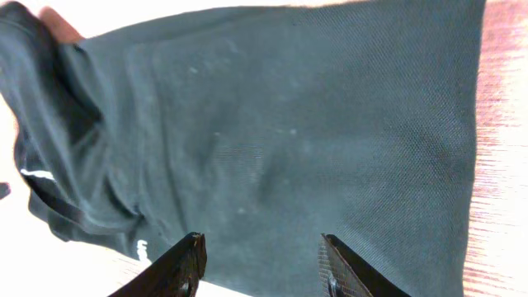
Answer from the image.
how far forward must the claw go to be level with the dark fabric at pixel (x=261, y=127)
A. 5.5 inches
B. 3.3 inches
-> B
